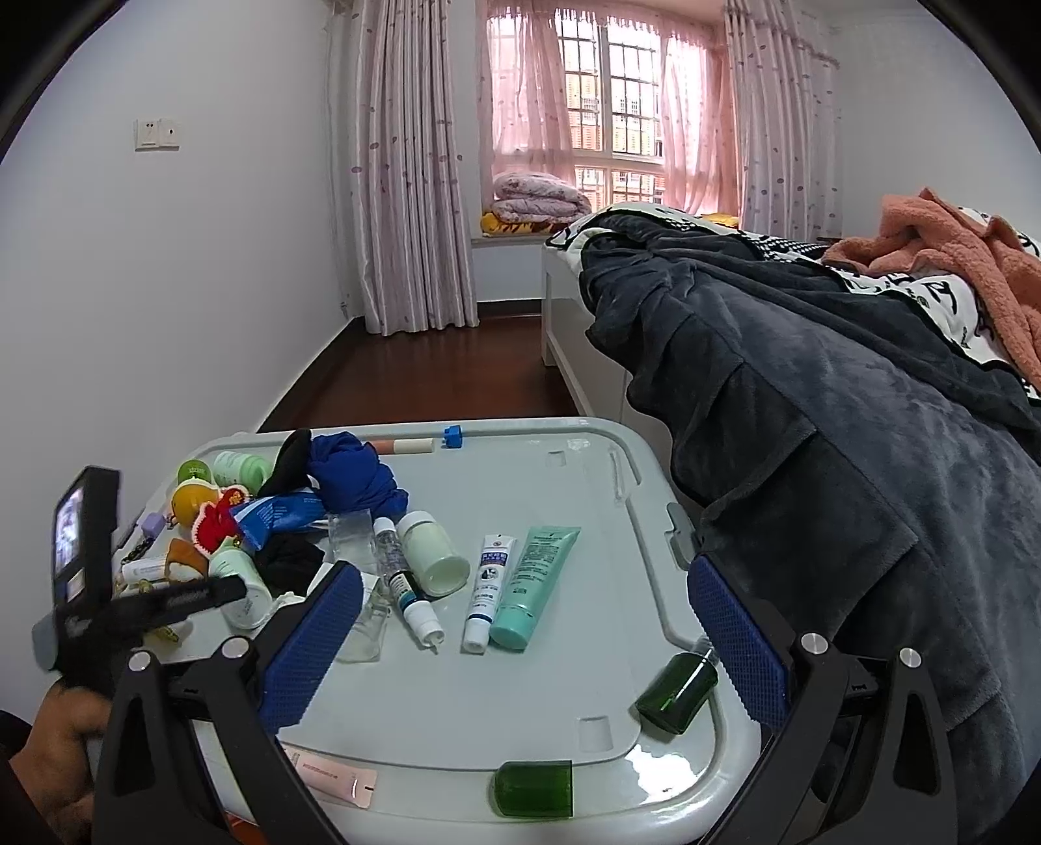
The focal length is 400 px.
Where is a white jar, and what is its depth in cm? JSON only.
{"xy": [433, 553], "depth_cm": 28.7}
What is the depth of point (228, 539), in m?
0.293
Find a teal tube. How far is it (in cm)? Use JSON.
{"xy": [534, 585], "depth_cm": 27.4}
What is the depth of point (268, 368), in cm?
109.2
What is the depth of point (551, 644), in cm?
25.7
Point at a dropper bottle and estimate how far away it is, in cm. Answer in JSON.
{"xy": [407, 585], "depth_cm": 28.1}
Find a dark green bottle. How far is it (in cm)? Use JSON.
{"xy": [677, 689], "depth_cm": 19.8}
